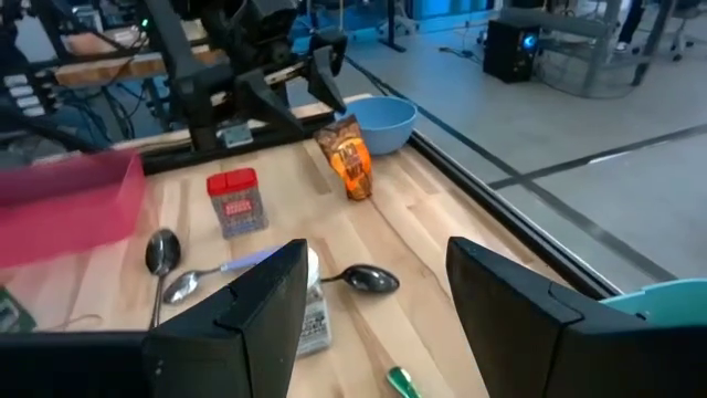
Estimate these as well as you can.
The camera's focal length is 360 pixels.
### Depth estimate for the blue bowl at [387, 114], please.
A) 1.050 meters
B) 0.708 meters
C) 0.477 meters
B

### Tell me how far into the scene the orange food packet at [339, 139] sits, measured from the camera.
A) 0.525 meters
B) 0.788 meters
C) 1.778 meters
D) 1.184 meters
A

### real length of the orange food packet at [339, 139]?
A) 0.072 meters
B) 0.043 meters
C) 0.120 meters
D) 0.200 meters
C

